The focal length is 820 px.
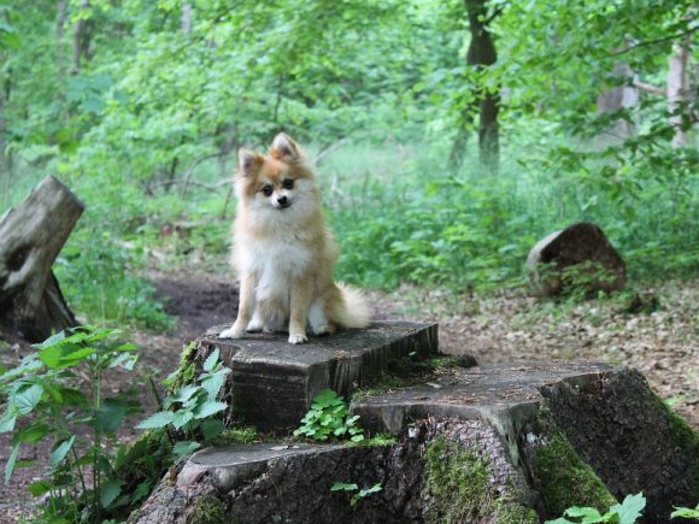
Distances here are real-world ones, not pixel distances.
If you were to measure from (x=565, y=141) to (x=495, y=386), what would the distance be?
1322cm

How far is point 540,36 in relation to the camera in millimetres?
8289

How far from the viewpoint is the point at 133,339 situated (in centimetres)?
811

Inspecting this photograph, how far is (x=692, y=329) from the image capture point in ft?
24.8

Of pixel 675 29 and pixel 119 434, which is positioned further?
pixel 675 29

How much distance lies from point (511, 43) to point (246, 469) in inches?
297

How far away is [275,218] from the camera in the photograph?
4.33 m

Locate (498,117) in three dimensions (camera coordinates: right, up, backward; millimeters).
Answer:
(2317, 2251, -12805)

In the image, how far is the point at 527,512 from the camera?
288cm

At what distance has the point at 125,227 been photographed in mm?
12951

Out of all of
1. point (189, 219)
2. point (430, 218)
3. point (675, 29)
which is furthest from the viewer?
point (189, 219)

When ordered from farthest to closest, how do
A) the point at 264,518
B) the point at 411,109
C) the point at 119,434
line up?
1. the point at 411,109
2. the point at 119,434
3. the point at 264,518

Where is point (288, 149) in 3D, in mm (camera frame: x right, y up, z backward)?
(-326, 600, -4400)

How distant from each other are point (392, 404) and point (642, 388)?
1355 millimetres

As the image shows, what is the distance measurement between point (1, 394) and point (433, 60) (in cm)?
2316

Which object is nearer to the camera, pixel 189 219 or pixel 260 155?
pixel 260 155

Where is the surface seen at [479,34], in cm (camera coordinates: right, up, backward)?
(224, 394, -1426)

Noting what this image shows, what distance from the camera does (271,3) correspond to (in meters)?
13.1

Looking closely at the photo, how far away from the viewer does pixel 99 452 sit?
10.9 ft

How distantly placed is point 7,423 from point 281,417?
3.50ft

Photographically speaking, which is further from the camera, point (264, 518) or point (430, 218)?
point (430, 218)

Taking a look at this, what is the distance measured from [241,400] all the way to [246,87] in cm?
1165

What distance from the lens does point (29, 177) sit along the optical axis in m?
17.2
